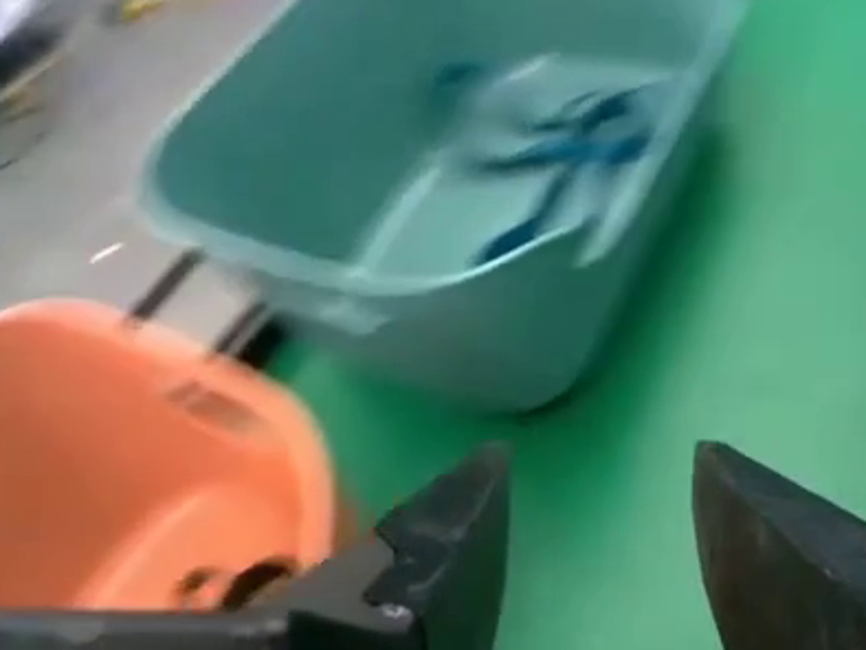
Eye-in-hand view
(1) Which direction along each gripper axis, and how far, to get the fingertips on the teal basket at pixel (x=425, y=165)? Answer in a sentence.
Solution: Travel 7.9 cm left, 1.4 cm up and 33.2 cm forward.
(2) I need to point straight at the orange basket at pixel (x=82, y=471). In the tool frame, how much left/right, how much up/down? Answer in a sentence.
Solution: To center the orange basket at pixel (x=82, y=471) on the tool axis, the gripper moves 20.0 cm left and 9.2 cm down.
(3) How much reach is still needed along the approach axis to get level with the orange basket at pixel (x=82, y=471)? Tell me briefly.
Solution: Roughly 16.0 cm.
